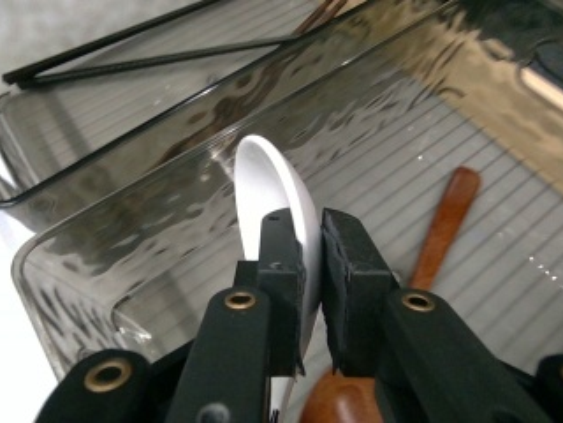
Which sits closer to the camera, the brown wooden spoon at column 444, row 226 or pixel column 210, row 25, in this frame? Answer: The brown wooden spoon at column 444, row 226
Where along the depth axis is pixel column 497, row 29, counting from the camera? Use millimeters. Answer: 214 mm
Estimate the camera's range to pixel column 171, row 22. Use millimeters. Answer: 288 mm
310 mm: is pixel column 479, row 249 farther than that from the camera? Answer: No
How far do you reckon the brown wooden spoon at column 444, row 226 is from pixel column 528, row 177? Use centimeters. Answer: 6.9 cm
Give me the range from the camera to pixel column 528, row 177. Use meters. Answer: 0.227 m
